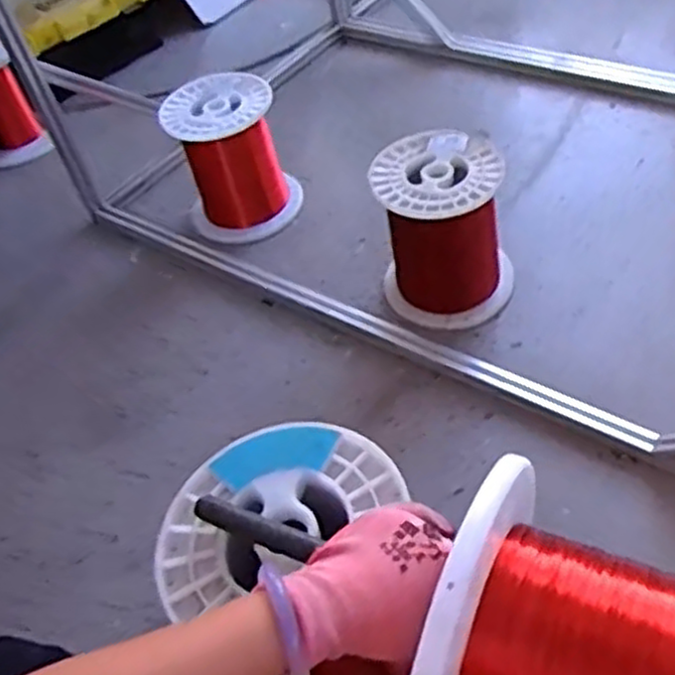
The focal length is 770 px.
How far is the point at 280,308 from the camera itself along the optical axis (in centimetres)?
126.3

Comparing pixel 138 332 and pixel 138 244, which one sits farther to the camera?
pixel 138 244

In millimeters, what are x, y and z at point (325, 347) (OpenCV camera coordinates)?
(-18, 14, 1188)

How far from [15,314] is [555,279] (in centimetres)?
91.6

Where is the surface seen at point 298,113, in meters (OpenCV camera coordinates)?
(-0.084, -0.483, 1.635)

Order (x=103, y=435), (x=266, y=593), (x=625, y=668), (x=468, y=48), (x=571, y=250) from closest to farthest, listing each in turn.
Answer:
(x=625, y=668) < (x=266, y=593) < (x=103, y=435) < (x=571, y=250) < (x=468, y=48)

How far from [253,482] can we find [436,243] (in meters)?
0.654

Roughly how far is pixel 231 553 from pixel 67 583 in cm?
58.6

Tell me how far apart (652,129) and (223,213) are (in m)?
0.839

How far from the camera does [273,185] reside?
136.5 centimetres

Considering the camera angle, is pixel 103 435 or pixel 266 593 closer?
pixel 266 593

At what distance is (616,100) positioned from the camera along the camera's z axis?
1524mm

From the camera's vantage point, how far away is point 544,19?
5.693 feet

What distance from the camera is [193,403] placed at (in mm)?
1165

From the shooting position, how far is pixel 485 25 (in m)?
1.734

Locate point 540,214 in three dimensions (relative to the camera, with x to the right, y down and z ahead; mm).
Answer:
(364, -221, 1349)

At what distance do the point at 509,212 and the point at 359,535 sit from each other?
982mm

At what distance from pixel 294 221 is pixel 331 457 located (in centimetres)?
91.3

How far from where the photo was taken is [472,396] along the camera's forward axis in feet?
3.532

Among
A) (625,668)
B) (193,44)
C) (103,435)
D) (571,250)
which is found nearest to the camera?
(625,668)

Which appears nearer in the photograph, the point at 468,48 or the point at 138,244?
the point at 138,244

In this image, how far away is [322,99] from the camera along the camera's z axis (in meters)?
1.665

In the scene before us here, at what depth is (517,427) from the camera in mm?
1044
